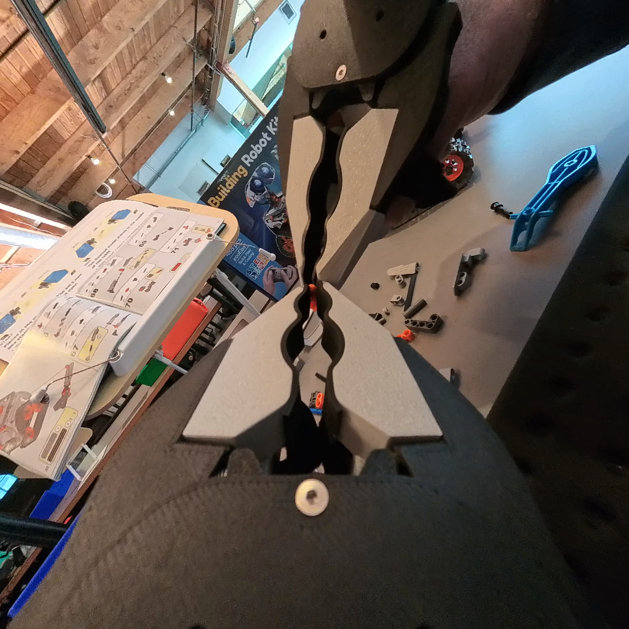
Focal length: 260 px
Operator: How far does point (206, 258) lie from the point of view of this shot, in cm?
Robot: 36.5cm
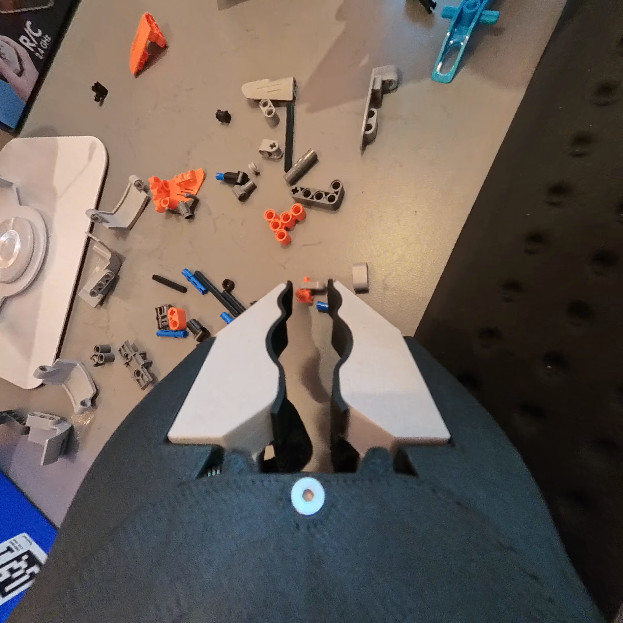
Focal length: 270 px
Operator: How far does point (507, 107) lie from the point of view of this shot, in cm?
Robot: 13.8cm
